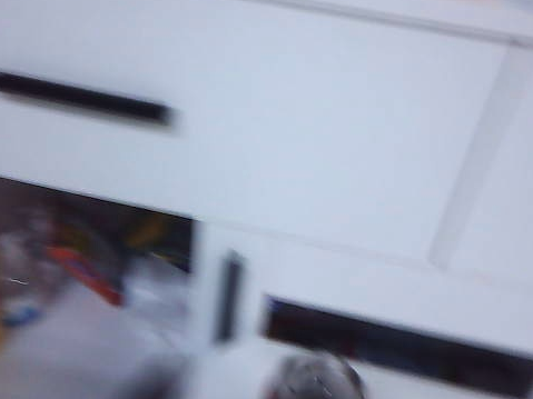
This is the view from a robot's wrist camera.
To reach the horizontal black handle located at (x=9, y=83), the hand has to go left.
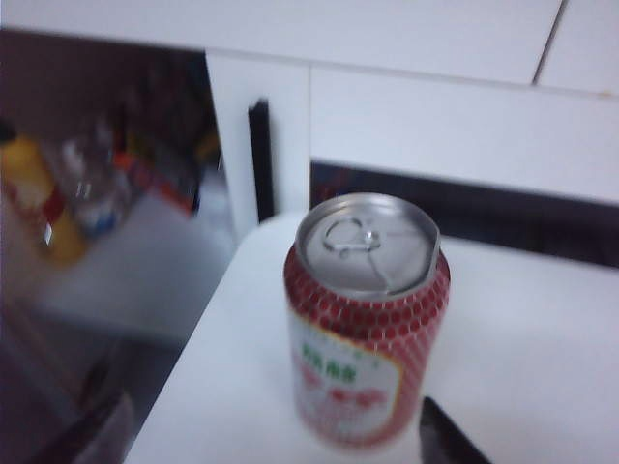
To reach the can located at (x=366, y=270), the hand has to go right.
